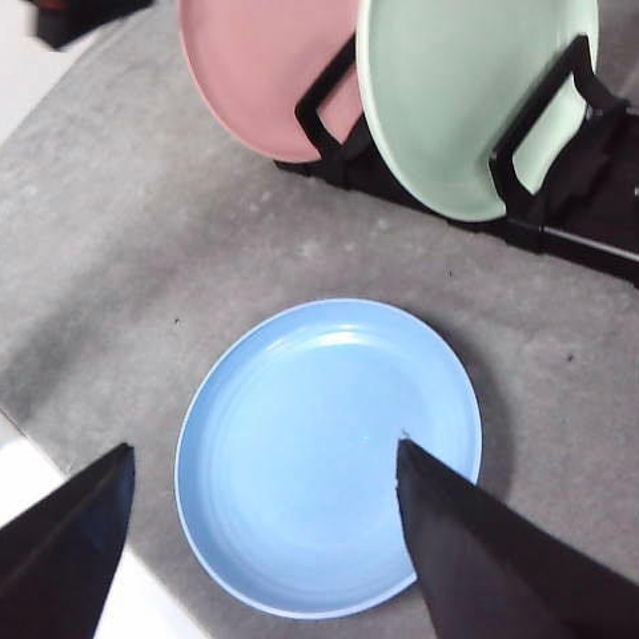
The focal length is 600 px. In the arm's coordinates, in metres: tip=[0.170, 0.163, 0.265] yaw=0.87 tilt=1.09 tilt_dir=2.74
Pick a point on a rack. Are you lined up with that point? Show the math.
Rack: pixel (611, 199)
Where the gripper would land if lowered vertically: below the image
Error right in the image ≈ 0.125 m
Error up in the image ≈ 0.241 m
Image right, in the arm's axes = (cos(yaw), sin(yaw)) = (cos(0.87), sin(0.87)) = (0.645, 0.764)
Image up, in the arm's axes = (-sin(yaw), cos(yaw)) = (-0.764, 0.645)
Move = error right × image right + error up × image up = 0.125 × (0.645, 0.764) + 0.241 × (-0.764, 0.645) = (-0.103, 0.251) m
Target = tip + move = (0.170, 0.163) + (-0.103, 0.251) = (0.067, 0.414) m
Distance to move = √((-0.103)² + 0.251²) = 0.271 m
Lined up (within 0.02 m)? 0.271 ≥ 0.02, so no
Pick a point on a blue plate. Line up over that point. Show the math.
Blue plate: pixel (329, 453)
Where the gripper would land if lowered vertically: below the image
Error right in the image ≈ -0.076 m
Error up in the image ≈ 0.111 m
Image right, in the arm's axes = (cos(yaw), sin(yaw)) = (cos(0.87), sin(0.87)) = (0.645, 0.764)
Image up, in the arm's axes = (-sin(yaw), cos(yaw)) = (-0.764, 0.645)
Move = error right × image right + error up × image up = -0.076 × (0.645, 0.764) + 0.111 × (-0.764, 0.645) = (-0.134, 0.014) m
Target = tip + move = (0.170, 0.163) + (-0.134, 0.014) = (0.036, 0.177) m
Distance to move = √((-0.134)² + 0.014²) = 0.135 m
Already lined up (within 0.02 m)? 0.135 ≥ 0.02, so no
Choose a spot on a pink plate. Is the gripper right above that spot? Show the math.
Pink plate: pixel (260, 65)
Where the gripper would land if lowered vertically: below the image
Error right in the image ≈ -0.075 m
Error up in the image ≈ 0.401 m
Image right, in the arm's axes = (cos(yaw), sin(yaw)) = (cos(0.87), sin(0.87)) = (0.645, 0.764)
Image up, in the arm's axes = (-sin(yaw), cos(yaw)) = (-0.764, 0.645)
Move = error right × image right + error up × image up = -0.075 × (0.645, 0.764) + 0.401 × (-0.764, 0.645) = (-0.355, 0.201) m
Target = tip + move = (0.170, 0.163) + (-0.355, 0.201) = (-0.185, 0.364) m
Distance to move = √((-0.355)² + 0.201²) = 0.408 m
Lined up (within 0.02 m)? 0.408 ≥ 0.02, so no
